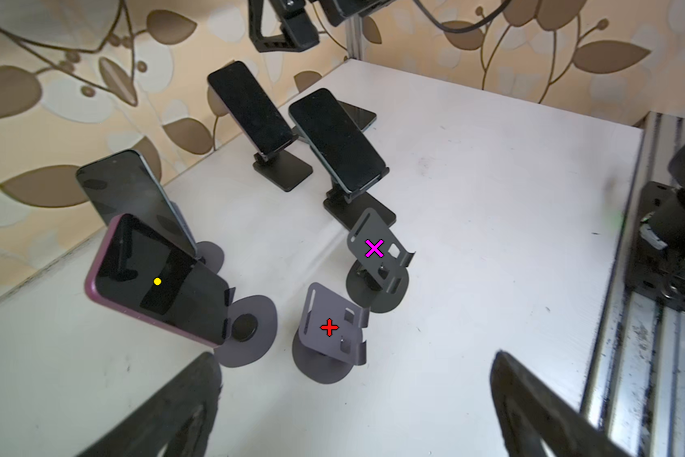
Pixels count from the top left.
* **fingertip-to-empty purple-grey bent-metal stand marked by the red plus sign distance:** 193 mm.
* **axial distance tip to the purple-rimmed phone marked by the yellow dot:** 123 mm.
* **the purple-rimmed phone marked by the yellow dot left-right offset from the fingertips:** Left 167 mm.
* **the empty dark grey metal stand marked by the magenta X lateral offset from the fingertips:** Right 24 mm.
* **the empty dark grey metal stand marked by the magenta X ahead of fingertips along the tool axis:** 200 mm.
